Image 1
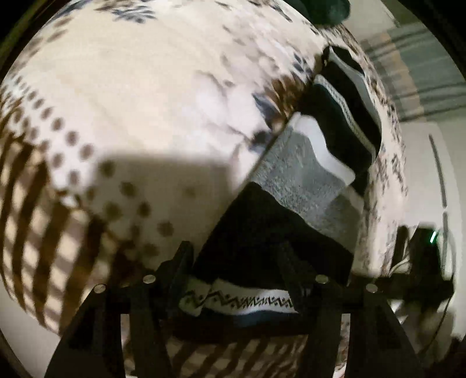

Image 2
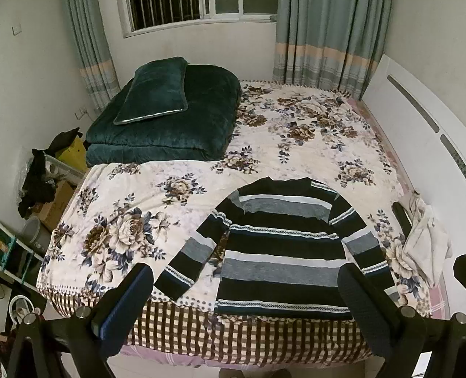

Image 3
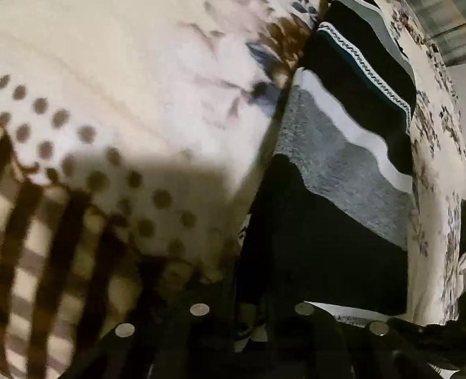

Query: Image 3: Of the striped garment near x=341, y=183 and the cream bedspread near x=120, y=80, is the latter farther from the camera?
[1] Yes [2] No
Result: 2
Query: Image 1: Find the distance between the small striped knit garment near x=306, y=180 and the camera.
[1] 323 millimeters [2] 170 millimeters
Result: 2
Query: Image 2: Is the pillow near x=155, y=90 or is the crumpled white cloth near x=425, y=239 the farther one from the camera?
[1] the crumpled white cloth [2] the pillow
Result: 2
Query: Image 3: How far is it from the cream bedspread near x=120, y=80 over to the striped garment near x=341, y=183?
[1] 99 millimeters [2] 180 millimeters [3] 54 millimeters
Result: 2
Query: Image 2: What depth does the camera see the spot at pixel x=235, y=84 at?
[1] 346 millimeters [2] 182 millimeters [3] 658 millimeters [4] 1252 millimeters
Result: 4
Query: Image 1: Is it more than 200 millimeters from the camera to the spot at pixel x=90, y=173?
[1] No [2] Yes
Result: 1
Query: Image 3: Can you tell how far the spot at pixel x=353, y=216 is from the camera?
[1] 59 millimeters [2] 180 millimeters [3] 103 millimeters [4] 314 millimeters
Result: 2
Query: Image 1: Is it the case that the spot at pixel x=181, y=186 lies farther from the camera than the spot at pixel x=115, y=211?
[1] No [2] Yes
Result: 2
